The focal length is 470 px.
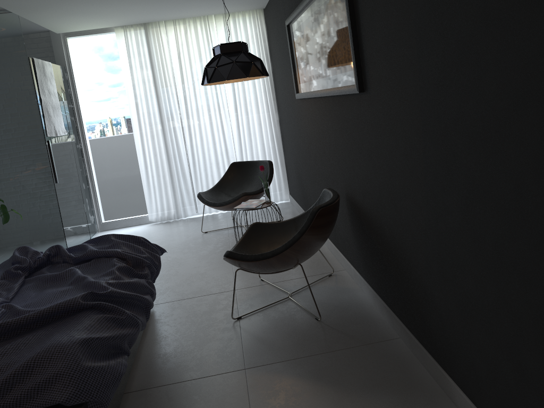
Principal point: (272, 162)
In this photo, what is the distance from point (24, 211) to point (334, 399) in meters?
3.86

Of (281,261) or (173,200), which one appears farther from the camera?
(173,200)

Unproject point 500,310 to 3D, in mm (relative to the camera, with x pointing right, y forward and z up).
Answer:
(742, 1523, -482)

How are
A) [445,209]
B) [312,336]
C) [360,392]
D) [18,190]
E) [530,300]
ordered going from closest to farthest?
[530,300] → [445,209] → [360,392] → [312,336] → [18,190]

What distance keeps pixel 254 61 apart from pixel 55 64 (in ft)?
8.96

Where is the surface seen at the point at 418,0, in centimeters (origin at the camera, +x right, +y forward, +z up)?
(55, 176, 60)

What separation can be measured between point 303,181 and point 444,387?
3063mm

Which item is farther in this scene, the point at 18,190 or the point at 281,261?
the point at 18,190

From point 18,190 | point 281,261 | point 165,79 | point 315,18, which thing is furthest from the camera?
point 165,79

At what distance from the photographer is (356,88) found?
254 centimetres

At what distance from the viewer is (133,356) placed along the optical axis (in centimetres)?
264

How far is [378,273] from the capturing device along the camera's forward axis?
2.79 m

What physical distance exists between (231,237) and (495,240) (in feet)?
12.0

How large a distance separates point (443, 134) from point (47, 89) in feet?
14.6

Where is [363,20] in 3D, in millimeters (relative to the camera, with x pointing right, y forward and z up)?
(464, 2375, 714)

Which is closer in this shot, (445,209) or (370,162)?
(445,209)

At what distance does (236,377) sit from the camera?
2390 mm

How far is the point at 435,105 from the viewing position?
5.74 feet

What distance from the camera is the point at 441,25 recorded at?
161 cm

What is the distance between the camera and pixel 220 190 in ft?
17.8

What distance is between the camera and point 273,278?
365 centimetres

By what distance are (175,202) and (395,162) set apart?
4223 mm

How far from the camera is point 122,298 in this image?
7.81ft
